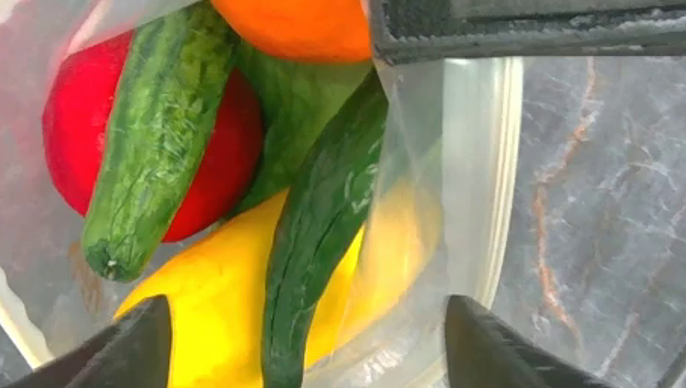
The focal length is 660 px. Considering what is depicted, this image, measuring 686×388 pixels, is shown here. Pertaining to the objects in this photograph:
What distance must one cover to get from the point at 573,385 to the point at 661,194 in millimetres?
316

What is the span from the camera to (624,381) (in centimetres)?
34.1

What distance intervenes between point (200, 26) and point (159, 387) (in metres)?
0.091

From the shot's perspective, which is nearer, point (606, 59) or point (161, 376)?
point (161, 376)

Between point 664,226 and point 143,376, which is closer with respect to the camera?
point 143,376

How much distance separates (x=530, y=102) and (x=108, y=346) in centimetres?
31.4

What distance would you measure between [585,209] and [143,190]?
0.896ft

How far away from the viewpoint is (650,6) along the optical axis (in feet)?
0.332

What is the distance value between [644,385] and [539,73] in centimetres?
17.9

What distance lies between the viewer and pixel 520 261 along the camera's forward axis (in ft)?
1.148

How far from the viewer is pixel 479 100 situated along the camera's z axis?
112 millimetres

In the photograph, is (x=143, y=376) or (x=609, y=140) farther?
(x=609, y=140)

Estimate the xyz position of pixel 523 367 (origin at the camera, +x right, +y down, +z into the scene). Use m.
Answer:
(0.028, 0.027, 0.100)

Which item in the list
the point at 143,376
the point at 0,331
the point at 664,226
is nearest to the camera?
the point at 143,376

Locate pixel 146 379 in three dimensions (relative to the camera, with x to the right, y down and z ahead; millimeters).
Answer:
(-37, 35, 120)

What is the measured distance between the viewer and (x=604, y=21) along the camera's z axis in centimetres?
10.1

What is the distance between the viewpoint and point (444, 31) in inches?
4.03

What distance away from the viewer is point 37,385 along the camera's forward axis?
0.091 metres

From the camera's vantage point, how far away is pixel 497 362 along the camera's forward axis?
0.350 ft

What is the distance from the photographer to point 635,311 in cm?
35.2

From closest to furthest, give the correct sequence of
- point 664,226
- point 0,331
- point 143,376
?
point 143,376 < point 0,331 < point 664,226

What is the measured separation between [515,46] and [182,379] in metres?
0.120

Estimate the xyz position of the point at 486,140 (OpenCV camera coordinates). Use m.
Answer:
(0.024, -0.009, 0.114)
